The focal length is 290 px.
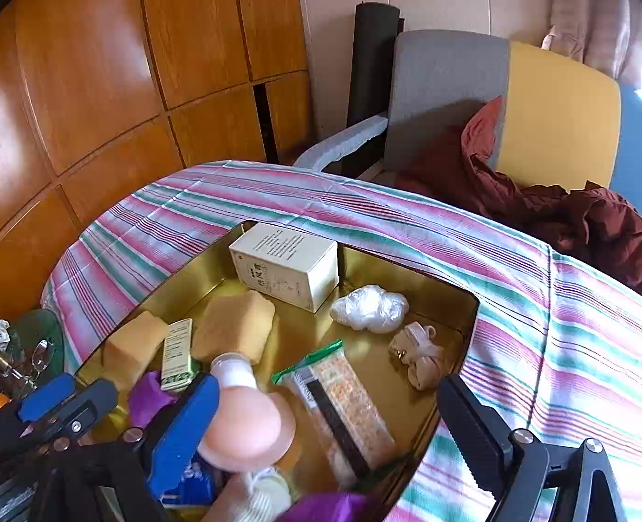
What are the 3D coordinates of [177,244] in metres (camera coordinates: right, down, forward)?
(-0.223, -0.030, 0.403)

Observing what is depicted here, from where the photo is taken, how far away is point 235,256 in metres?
0.275

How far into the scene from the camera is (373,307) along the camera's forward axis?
224mm

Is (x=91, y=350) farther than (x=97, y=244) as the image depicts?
No

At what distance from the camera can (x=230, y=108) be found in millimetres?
894

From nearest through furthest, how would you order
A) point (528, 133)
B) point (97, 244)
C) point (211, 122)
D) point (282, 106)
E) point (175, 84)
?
point (97, 244), point (528, 133), point (175, 84), point (211, 122), point (282, 106)

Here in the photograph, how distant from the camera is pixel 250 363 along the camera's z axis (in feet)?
0.703

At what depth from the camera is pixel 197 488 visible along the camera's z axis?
0.424ft

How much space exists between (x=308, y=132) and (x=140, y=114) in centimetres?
82.4

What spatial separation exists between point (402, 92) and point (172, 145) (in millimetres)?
744

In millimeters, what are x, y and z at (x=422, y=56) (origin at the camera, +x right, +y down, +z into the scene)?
(310, -659, 690)

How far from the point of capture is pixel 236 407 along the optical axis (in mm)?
163

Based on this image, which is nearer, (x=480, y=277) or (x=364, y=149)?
(x=480, y=277)

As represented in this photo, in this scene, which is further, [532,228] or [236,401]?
[532,228]

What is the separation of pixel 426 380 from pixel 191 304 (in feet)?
0.834

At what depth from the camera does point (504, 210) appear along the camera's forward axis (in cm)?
50.3

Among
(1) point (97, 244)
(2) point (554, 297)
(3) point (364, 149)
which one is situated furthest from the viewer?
(3) point (364, 149)

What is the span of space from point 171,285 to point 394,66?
92.0 centimetres

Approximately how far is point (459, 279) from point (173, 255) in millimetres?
382

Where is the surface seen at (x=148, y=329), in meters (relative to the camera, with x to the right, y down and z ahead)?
(-0.150, 0.056, 0.210)

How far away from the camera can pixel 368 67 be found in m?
0.844

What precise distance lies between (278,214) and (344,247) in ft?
0.614

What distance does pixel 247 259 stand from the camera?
267 mm
